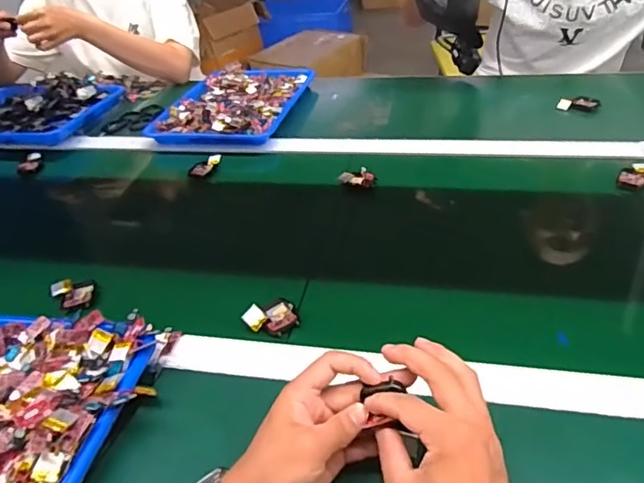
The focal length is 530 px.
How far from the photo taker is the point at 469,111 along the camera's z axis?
41.56 inches

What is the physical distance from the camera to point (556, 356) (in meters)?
0.555

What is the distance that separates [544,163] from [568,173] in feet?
0.185

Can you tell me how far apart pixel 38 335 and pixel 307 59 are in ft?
7.075

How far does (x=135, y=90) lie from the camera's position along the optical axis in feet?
3.791

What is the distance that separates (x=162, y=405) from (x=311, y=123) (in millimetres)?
605

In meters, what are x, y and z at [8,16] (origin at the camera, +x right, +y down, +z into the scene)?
(-0.584, -0.427, 0.984)

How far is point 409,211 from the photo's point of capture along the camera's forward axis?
48.71 inches

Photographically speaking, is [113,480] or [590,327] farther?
[590,327]

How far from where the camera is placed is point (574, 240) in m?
1.134

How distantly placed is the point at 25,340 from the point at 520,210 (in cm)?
97.9

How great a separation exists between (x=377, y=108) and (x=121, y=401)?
0.684m

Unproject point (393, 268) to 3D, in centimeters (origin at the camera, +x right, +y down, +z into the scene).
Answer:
(17.9, 5.8, 128.7)

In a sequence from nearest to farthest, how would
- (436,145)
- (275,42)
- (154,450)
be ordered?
(154,450), (436,145), (275,42)

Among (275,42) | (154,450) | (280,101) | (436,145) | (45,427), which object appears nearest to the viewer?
(45,427)

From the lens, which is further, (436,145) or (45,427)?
(436,145)

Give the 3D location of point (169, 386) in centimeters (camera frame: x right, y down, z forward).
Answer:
(-14.3, 13.3, 53.3)

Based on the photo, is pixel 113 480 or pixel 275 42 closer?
pixel 113 480

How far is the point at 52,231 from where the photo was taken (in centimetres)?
156.7

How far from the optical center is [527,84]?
3.340 ft

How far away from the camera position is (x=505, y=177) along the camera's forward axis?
1197 millimetres

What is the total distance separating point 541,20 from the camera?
0.972m

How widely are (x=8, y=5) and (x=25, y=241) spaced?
0.617 metres
